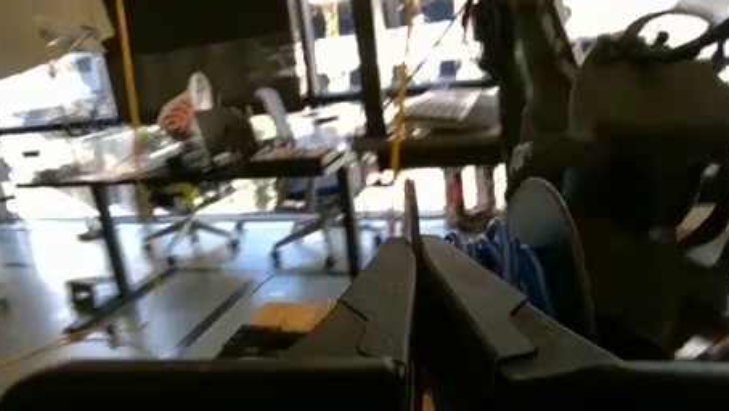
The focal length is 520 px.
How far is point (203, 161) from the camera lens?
2.129 metres

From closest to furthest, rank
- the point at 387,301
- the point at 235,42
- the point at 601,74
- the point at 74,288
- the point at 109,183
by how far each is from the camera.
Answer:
the point at 387,301 < the point at 601,74 < the point at 109,183 < the point at 74,288 < the point at 235,42

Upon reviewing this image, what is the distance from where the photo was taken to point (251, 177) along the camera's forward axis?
196.6 cm

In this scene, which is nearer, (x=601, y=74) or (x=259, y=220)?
(x=601, y=74)

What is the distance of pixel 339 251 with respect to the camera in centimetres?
316.7

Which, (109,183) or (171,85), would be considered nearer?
(109,183)

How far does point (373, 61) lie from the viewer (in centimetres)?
98.3

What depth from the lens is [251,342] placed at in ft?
2.233

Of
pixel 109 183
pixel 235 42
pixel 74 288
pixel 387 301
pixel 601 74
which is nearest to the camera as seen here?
pixel 387 301

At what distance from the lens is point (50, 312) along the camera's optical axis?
2809 mm

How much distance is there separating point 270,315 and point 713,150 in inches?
25.64

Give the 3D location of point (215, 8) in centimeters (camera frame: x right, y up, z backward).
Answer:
(-93.2, 123.2, -316.9)

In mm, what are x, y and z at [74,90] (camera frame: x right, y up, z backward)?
(-1992, 788, -3479)

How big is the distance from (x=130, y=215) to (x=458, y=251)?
3849 mm

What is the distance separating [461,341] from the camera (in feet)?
0.238

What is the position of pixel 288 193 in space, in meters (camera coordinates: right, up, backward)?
(-0.455, 0.074, -3.086)

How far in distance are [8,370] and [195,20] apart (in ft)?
7.148

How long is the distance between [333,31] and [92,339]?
2.115 meters

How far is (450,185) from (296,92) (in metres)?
1.140

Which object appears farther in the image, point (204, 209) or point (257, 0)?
point (204, 209)

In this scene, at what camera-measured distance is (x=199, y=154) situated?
219.6 cm

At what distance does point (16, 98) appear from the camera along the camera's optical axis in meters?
3.589

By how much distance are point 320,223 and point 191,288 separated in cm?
83.9
